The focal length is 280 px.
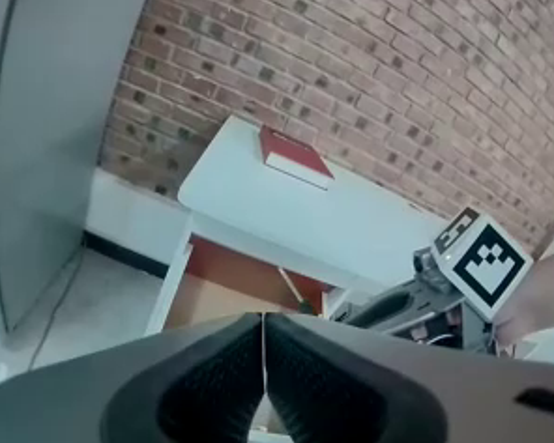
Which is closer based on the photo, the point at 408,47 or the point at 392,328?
the point at 392,328

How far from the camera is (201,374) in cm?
7.0

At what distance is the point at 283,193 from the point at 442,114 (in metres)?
0.780

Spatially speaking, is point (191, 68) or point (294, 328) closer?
point (294, 328)

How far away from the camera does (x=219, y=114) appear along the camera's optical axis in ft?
2.873

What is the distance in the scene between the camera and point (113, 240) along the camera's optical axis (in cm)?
104.6

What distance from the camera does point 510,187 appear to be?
3.637ft

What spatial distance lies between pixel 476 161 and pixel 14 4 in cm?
144.9

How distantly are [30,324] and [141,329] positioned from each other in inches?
14.58

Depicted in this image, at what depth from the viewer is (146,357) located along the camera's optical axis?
6.8cm

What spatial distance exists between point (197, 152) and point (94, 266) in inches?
24.60

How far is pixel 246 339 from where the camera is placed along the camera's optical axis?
3.70 inches

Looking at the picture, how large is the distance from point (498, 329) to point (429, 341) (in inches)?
2.76

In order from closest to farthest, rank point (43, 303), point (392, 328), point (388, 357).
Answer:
point (388, 357)
point (392, 328)
point (43, 303)

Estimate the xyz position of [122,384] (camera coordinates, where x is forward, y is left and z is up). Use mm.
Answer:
(55, 33, -38)

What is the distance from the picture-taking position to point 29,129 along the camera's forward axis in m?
0.424

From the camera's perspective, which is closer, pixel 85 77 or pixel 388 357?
pixel 388 357

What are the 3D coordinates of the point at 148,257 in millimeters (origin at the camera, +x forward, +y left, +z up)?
(1097, 520, -156)

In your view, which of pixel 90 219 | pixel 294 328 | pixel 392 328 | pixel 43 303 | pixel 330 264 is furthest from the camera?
pixel 90 219

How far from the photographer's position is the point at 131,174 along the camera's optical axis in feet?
3.159

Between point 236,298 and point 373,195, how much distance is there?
21.18 inches

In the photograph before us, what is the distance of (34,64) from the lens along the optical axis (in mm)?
349

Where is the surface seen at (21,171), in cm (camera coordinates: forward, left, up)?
(45.8, 53.7, 8.8)
